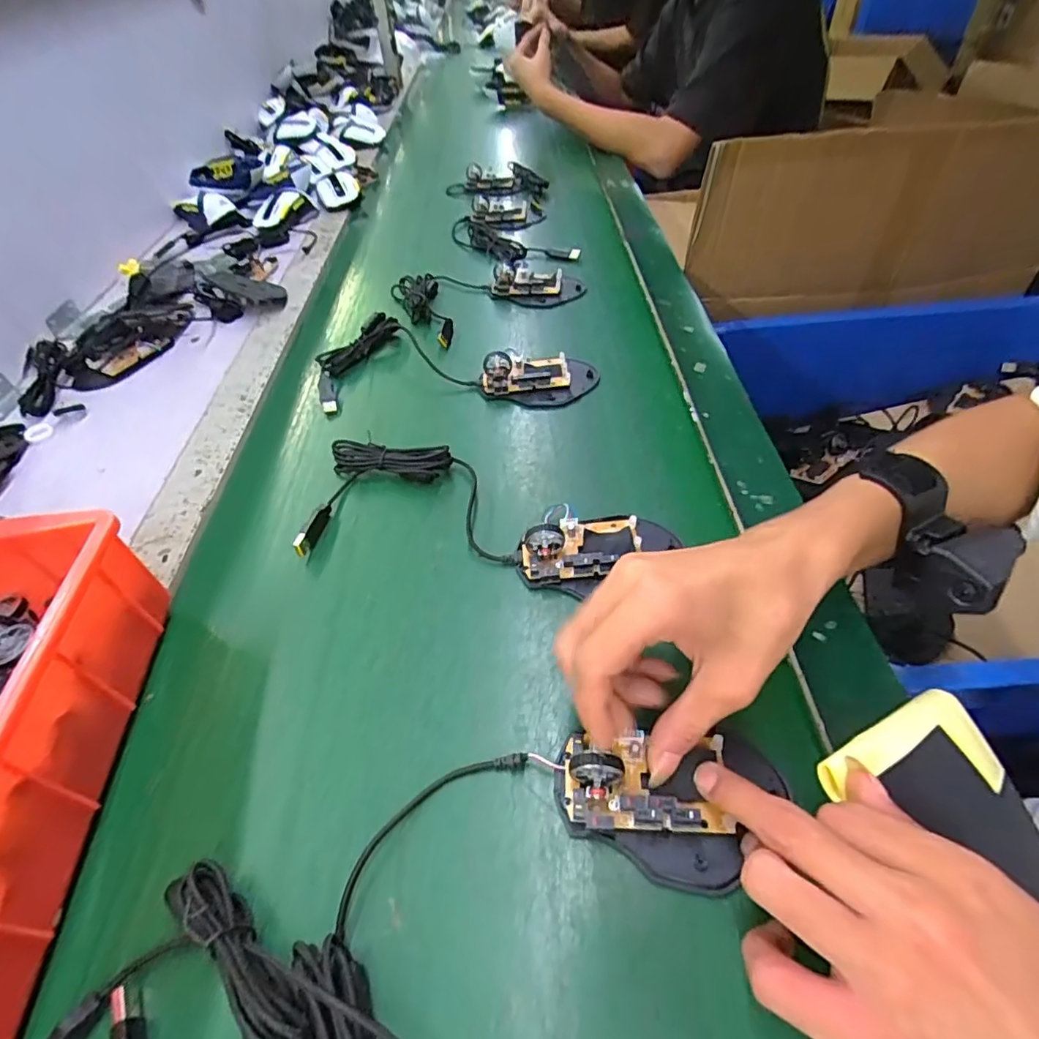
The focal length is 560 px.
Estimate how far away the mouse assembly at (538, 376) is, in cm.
51.7
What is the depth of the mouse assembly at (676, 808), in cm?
26.4
